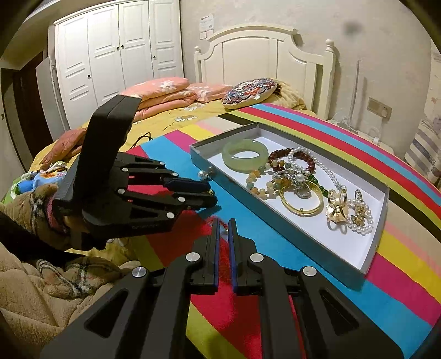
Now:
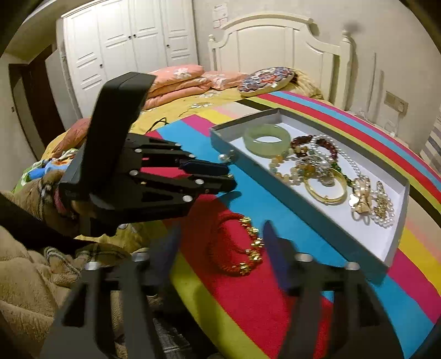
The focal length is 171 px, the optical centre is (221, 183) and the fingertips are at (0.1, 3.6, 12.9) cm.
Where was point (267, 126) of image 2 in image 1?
[246, 141]
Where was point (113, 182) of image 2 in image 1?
[102, 200]
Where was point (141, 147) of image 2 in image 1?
[128, 166]
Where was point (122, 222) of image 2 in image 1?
[112, 236]
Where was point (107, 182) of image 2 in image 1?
[97, 200]
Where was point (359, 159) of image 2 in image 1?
[337, 169]
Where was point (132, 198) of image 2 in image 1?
[120, 215]
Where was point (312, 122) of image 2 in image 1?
[290, 135]
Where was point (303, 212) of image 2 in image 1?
[278, 225]
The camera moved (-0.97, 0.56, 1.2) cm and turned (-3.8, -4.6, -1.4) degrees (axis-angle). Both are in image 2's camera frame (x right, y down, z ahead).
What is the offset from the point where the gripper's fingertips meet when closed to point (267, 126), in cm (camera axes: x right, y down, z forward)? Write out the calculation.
Match in image 1: (246, 141)
Lens distortion: small
With the camera's turn undone = (246, 141) rotated by (3.8, 4.6, 1.4) degrees = (262, 129)
Parallax in x = 262 - 267 = -5 px, too small to triangulate
Depth ≈ 27.6 cm
Right of the camera ≈ 7.9 cm
Down from the camera ≈ -9.8 cm
Offset = (right, down, depth) - fingertips = (7.9, -9.8, 27.6) - (0.1, 3.6, 12.9) = (7.8, -13.4, 14.7) cm
Would closing now pinch that exact spot? no
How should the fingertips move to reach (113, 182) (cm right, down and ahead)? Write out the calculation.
Match in image 1: (102, 200)
Lens distortion: too large to triangulate
Depth ≈ 11.7 cm
Right of the camera ≈ -8.7 cm
Down from the camera ≈ 0.0 cm
Offset = (right, down, depth) - fingertips = (-8.7, 0.0, 11.7) - (0.1, 3.6, 12.9) = (-8.8, -3.6, -1.2) cm
Would closing now pinch that exact spot? no
